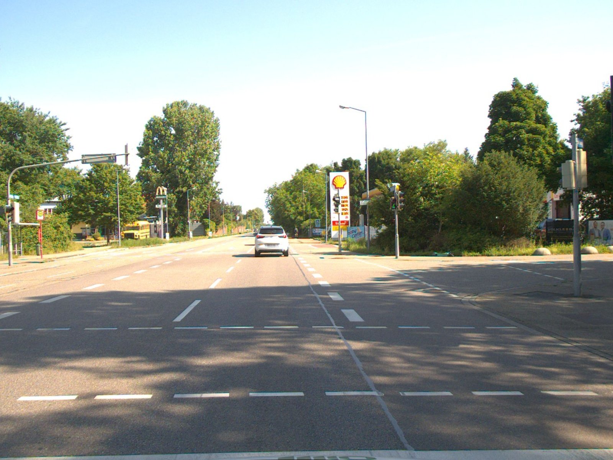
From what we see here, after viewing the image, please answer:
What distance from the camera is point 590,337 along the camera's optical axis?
9089 mm

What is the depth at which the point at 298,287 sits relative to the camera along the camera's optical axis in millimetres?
16233

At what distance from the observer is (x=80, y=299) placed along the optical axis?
13854 mm

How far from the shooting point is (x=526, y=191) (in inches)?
1259

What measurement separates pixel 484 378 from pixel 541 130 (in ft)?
112

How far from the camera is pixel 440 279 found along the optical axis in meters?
18.1

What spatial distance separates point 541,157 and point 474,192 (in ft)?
21.5

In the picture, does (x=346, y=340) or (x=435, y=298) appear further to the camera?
(x=435, y=298)

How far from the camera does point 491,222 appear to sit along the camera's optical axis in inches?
1294

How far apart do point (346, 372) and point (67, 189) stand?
74996 millimetres

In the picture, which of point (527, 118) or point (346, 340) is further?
point (527, 118)

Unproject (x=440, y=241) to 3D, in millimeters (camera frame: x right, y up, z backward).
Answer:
(7405, -590, -34414)

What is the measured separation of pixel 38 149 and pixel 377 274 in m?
49.3

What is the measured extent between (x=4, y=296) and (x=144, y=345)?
30.1 feet

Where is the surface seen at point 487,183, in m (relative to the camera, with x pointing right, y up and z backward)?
(9.44, 2.32, -32.53)

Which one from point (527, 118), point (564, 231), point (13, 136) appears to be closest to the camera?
point (564, 231)

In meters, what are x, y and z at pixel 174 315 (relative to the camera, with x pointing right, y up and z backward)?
(-2.39, -1.48, -11.23)

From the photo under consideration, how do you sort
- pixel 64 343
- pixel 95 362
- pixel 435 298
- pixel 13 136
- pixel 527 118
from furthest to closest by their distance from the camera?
pixel 13 136, pixel 527 118, pixel 435 298, pixel 64 343, pixel 95 362

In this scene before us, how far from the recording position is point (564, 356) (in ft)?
25.4

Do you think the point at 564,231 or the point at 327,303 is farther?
the point at 564,231

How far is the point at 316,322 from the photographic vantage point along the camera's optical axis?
1036cm

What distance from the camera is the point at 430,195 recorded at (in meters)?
36.4

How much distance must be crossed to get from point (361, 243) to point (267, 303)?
98.5 ft
